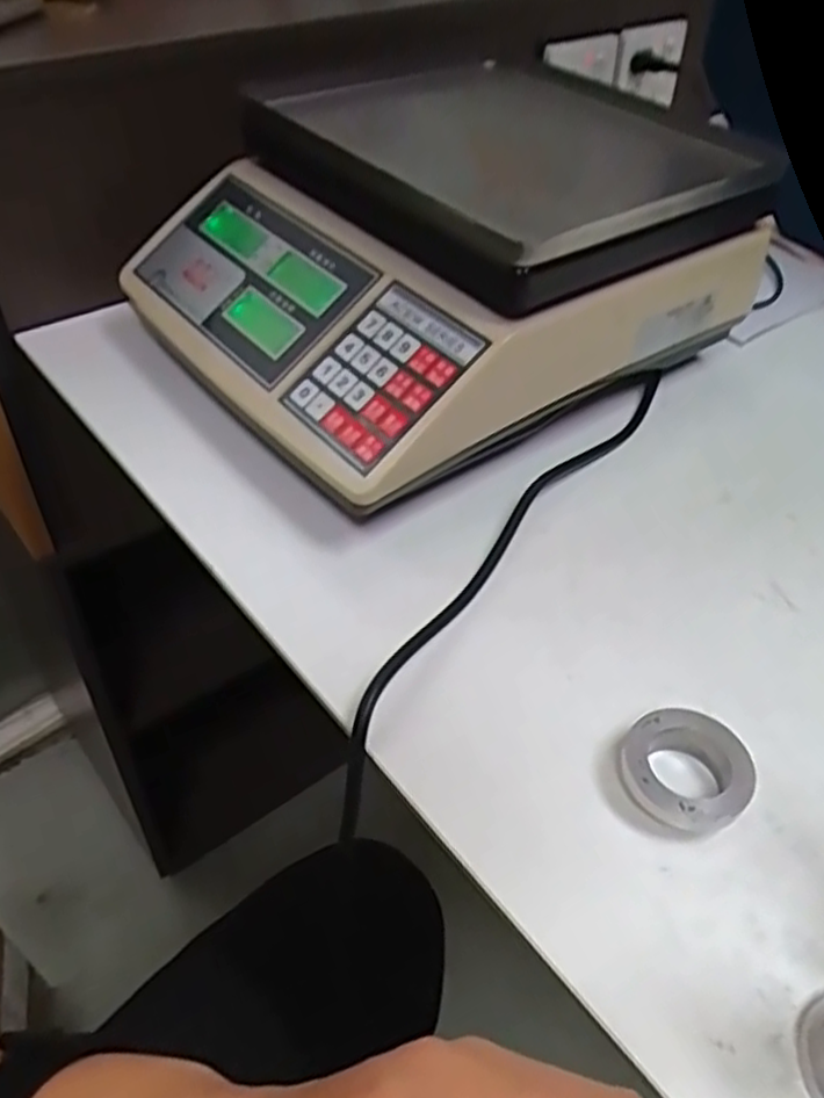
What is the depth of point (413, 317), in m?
0.462
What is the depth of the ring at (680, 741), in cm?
33.3
